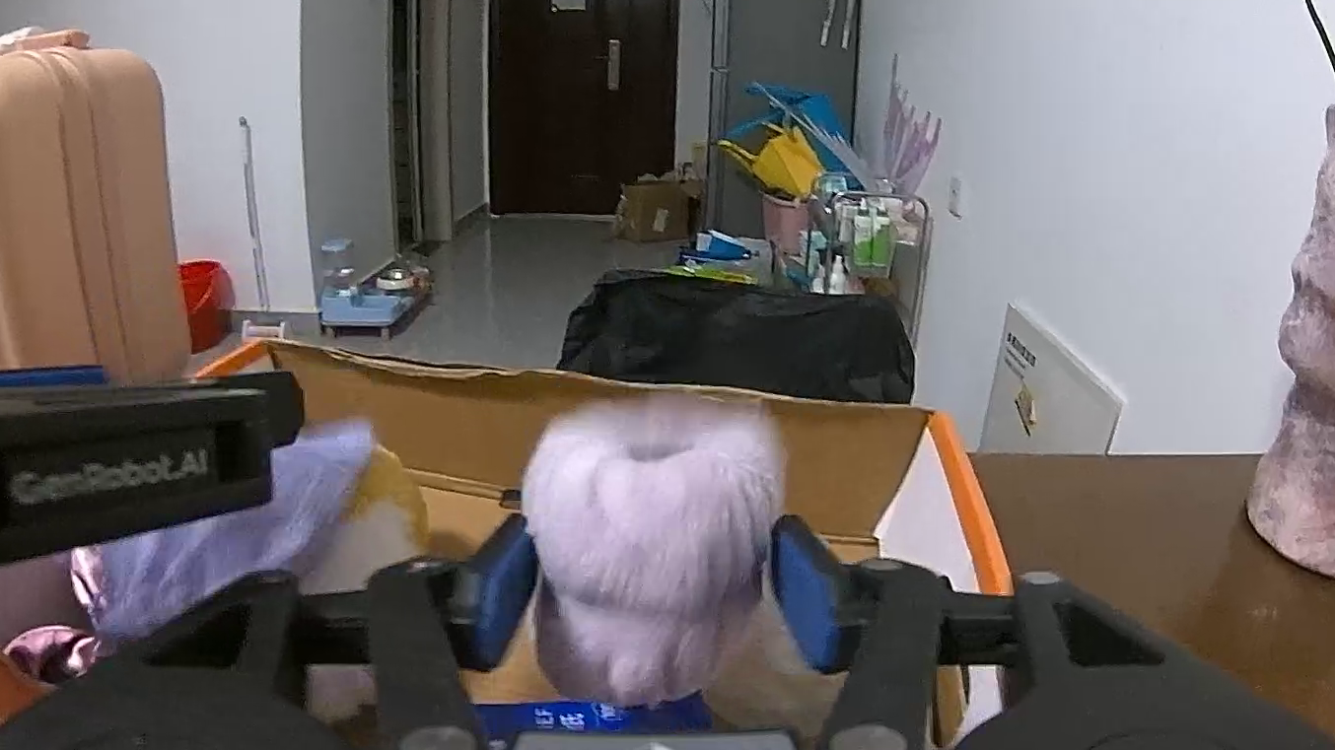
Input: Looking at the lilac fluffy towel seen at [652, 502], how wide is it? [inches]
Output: ~1.5 in
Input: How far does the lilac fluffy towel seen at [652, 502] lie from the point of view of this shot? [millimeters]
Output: ~117 mm
